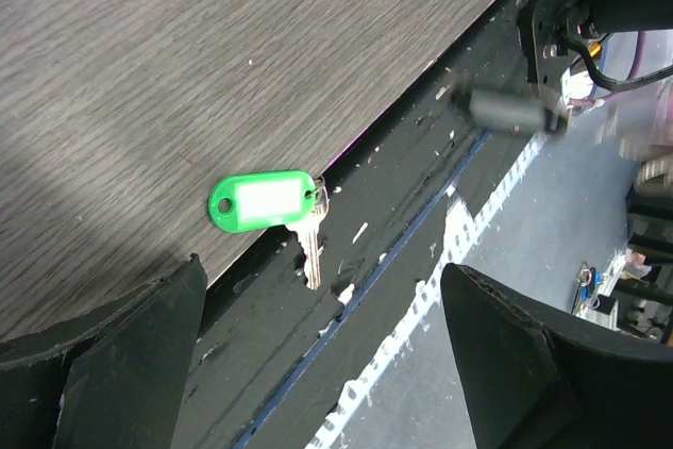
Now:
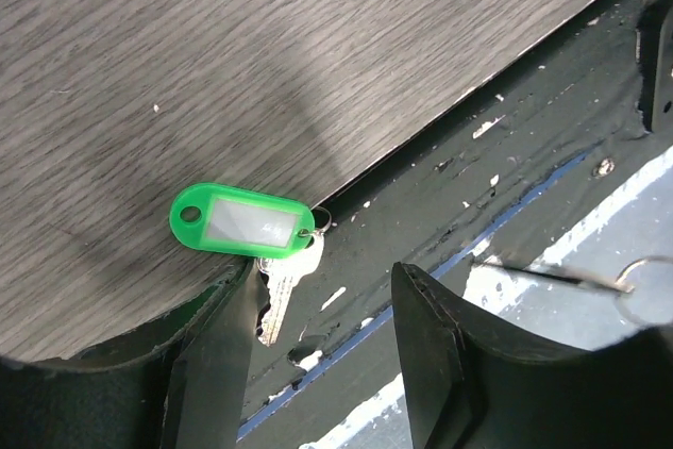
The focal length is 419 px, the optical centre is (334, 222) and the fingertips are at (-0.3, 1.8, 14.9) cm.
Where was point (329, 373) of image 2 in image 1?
[362, 304]
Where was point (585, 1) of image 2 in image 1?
[486, 4]
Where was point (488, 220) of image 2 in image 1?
[452, 168]
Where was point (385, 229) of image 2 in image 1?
[388, 171]
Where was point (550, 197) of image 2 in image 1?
[488, 148]
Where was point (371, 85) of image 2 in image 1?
[374, 55]
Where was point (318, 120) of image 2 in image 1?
[345, 79]
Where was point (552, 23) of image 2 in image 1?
[471, 18]
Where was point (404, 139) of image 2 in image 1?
[395, 98]
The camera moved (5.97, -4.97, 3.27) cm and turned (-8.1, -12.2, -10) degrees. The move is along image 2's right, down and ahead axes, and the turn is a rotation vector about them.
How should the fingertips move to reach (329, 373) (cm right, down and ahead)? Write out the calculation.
Match in image 1: (362, 304)
Lens distortion: small
Without the rotation = (362, 304) rotated by (8.1, 12.2, 10) degrees = (443, 257)
Shift in y = 257 - 373 = -116 px
Pixels from centre = 257 - 222 = 35 px
Depth = (focal length · move down - pixels from centre · move ahead) / shift = (419 · (-4.97) - 35 · 3.27) / (-116) = (-2082.43 - 114.45) / (-116) = -2196.88 / (-116) = 18.9 cm
Right of the camera = (x - centre x) · depth / focal length = (329 - 334) · 18.9 / 419 = -0.2 cm
Down from the camera = (y - centre y) · depth / focal length = (373 - 222) · 18.9 / 419 = 6.8 cm
From the fingertips = (right, down, depth) - fingertips = (-0.2, 6.8, 18.9) - (-0.3, 1.8, 14.9) = (0.1, 5.0, 4.0) cm
Would the fingertips close on that exact spot? no
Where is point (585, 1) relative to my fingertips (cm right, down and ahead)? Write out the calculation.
Match in image 1: (486, 4)
Lens distortion: small
Without the rotation = (486, 4) rotated by (8.1, 12.2, 10) degrees = (670, -66)
Shift in x = 670 - 585 = 85 px
Pixels from centre = 670 - 334 = 336 px
Depth = (focal length · move right - pixels from centre · move ahead) / shift = (419 · 5.97 - 336 · 3.27) / 85 = (2501.43 - 1098.72) / 85 = 1402.71 / 85 = 16.5 cm
Right of the camera ≈ 10.0 cm
Down from the camera ≈ -8.8 cm
From the fingertips = (right, down, depth) - fingertips = (10.0, -8.8, 16.5) - (-0.3, 1.8, 14.9) = (10.3, -10.6, 1.6) cm
Would the fingertips close on that exact spot? no
